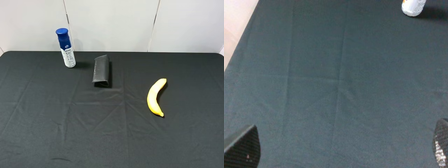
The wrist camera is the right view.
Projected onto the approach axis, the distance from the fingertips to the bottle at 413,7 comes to 294 mm.
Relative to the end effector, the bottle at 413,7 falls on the right.
